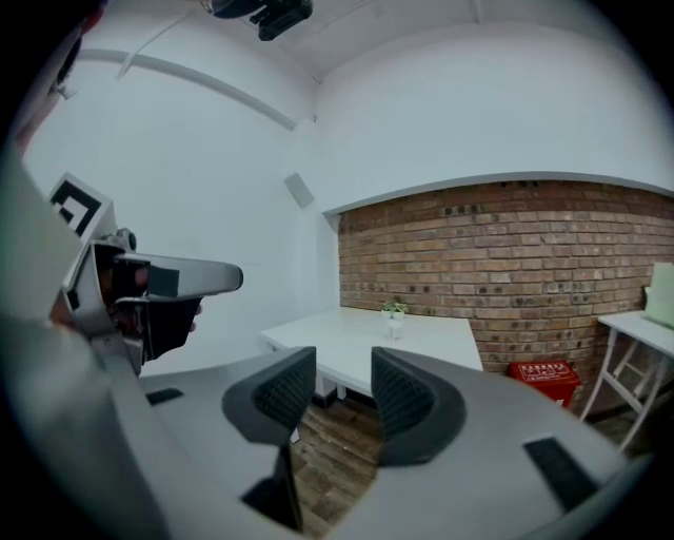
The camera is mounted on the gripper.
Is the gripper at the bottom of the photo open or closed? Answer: The gripper is open, with a visible gap between its two fingers.
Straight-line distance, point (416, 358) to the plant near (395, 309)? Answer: 74.3 cm
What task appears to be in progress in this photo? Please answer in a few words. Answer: Unclear; possibly approaching a table
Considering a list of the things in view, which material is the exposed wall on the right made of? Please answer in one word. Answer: Brick
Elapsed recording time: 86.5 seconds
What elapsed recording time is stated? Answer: The stated elapsed recording time is 86.5 seconds.
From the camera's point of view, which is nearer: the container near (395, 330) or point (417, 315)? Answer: The container near (395, 330)
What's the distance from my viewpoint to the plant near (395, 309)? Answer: 77.5 cm
